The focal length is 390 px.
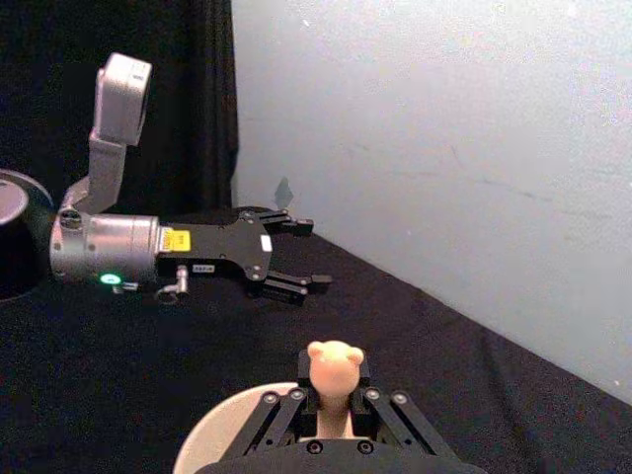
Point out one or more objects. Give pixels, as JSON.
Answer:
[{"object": "cup", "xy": [228, 434]}]

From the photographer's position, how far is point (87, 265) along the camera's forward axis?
29.8 centimetres

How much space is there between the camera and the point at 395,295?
1.807ft

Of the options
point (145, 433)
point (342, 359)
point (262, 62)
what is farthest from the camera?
point (262, 62)

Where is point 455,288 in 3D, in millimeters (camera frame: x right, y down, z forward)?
(195, 71, 533)

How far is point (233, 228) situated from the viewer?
1.182 ft

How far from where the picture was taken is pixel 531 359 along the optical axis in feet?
1.432

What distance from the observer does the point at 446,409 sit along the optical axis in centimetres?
36.2

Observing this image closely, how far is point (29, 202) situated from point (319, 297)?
35.0 cm

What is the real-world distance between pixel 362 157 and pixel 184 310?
35.8cm

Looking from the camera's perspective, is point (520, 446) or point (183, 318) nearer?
point (520, 446)

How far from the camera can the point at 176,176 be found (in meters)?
0.918

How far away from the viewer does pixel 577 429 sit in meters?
0.351

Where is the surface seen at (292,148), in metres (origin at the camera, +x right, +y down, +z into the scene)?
(-0.042, -0.176, 0.774)

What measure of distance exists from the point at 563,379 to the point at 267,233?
1.146ft

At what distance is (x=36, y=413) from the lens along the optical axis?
317 millimetres

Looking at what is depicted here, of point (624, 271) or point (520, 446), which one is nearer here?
point (520, 446)

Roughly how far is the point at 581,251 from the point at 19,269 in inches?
20.03
